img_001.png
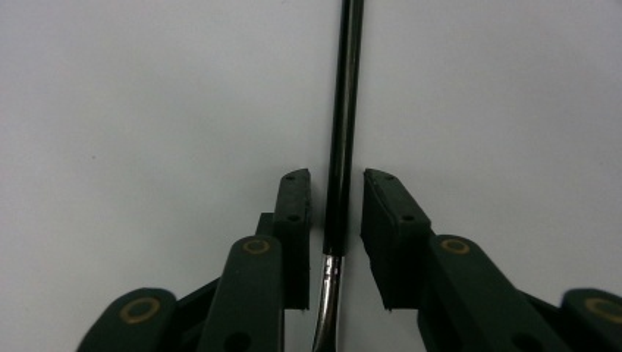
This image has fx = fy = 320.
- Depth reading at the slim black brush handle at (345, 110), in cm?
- 10.7cm.
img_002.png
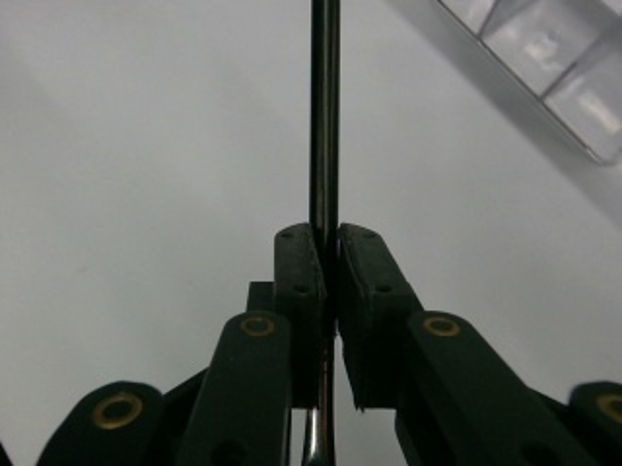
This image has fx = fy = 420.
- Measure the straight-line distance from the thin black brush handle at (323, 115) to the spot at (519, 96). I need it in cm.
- 15.3cm.
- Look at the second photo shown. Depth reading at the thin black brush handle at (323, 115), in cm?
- 8.8cm.
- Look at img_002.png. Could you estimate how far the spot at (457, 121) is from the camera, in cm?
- 20.0cm.
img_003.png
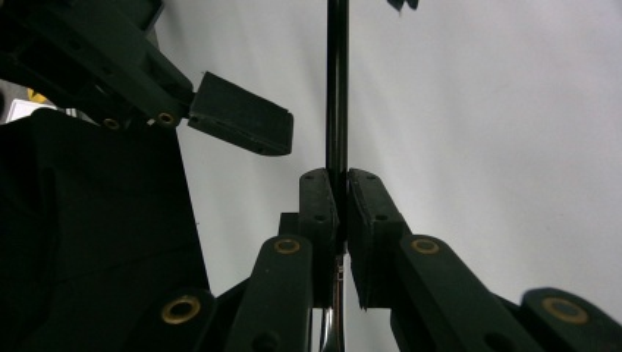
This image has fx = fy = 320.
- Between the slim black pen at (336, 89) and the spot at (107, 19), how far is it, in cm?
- 8.0cm.
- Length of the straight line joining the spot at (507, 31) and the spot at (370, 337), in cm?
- 19.0cm.
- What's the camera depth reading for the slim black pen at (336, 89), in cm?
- 8.6cm.
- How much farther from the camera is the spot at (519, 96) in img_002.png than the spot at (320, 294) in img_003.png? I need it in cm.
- 12.1cm.
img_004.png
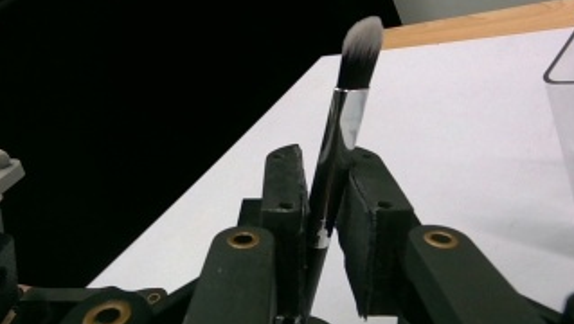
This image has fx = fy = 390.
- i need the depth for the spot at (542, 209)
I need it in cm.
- 23.2cm.
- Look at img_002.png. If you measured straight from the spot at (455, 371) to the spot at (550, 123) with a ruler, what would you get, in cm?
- 17.7cm.
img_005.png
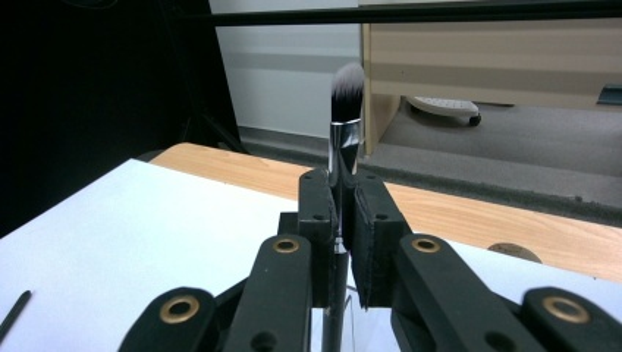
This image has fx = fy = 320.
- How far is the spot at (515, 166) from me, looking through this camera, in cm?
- 136.1cm.
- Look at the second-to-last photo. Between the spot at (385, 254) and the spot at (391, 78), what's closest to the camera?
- The spot at (385, 254).
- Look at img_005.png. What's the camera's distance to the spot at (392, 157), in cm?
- 151.0cm.
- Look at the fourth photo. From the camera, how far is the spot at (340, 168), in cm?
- 8.5cm.
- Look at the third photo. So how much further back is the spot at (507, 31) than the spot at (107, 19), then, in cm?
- 7.7cm.
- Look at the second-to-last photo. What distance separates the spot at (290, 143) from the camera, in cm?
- 45.8cm.
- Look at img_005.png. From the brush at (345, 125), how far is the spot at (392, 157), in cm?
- 146.1cm.
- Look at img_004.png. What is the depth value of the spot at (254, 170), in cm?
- 45.4cm.
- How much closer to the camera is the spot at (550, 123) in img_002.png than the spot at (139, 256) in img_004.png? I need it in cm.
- 24.3cm.
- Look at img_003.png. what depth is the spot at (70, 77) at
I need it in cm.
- 11.0cm.
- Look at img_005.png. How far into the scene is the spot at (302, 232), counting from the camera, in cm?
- 7.9cm.
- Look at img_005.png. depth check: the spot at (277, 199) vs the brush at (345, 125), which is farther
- The spot at (277, 199).
